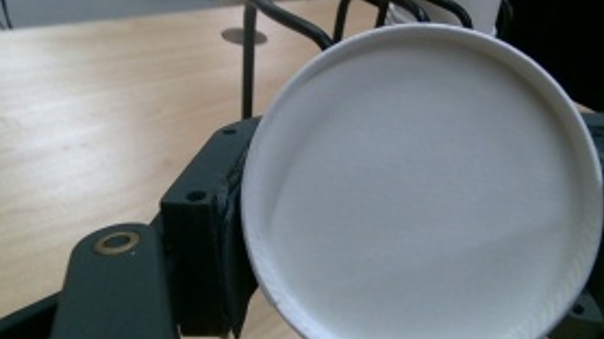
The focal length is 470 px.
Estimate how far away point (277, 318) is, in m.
0.230
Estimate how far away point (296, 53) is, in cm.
49.9
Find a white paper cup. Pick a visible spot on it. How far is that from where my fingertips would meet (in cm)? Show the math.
Where the fingertips would meet: pixel (401, 172), depth ~ 11.2 cm
White paper cup: pixel (420, 196), depth ~ 8.3 cm
Forward = object depth - fingertip depth = 8.3 - 11.2 = -2.9 cm
Right of the fingertips ~ 0.1 cm
Down from the fingertips ~ 0.2 cm
Straight-line distance = sqrt(forward**2 + right**2 + down**2) = sqrt((-2.9)**2 + 0.1**2 + 0.2**2) = 2.9 cm
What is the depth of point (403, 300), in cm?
8.0
